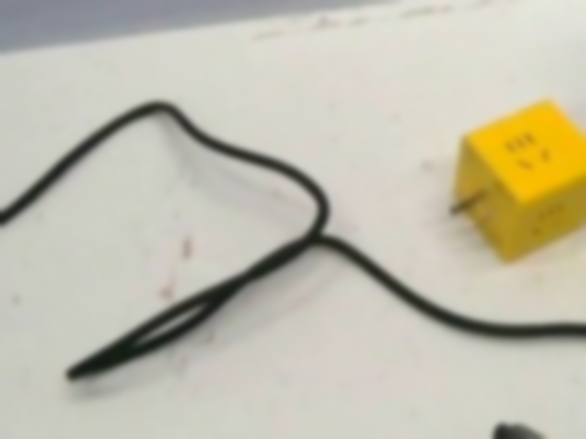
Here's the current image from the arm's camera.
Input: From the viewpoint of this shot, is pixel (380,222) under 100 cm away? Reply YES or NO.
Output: YES
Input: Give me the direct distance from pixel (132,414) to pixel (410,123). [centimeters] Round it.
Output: about 26 cm
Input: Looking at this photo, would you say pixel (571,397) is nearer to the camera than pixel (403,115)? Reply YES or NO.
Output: YES
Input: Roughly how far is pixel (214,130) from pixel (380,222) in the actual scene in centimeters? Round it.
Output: about 14 cm
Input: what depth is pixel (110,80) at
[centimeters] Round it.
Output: about 61 cm
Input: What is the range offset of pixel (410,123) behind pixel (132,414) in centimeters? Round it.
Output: about 11 cm
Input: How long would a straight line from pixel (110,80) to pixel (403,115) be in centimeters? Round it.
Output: about 21 cm
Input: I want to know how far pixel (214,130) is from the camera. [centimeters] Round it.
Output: about 58 cm
